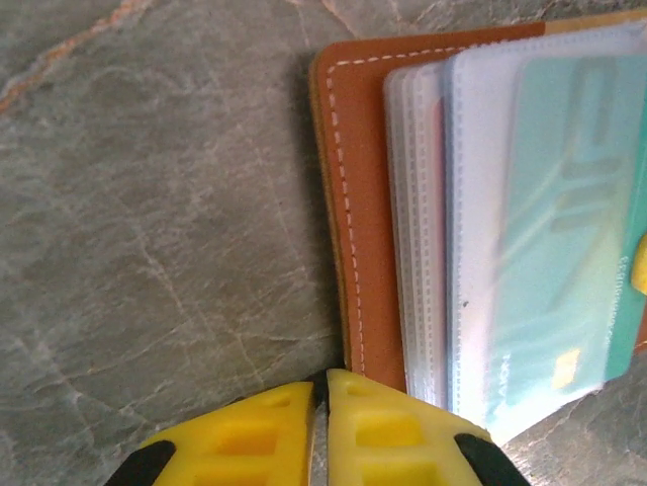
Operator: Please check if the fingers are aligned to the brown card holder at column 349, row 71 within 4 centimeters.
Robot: No
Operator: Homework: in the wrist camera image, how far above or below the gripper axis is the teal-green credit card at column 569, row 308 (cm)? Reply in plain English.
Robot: Move 1.5 centimeters up.
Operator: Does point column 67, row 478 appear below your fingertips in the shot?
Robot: Yes.
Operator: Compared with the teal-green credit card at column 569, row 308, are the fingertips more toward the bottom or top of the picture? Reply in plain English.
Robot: The fingertips are nearer the bottom of the picture than the teal-green credit card at column 569, row 308.
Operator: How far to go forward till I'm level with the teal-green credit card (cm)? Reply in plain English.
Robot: About 1.3 centimeters.
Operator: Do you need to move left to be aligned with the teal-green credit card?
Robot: No
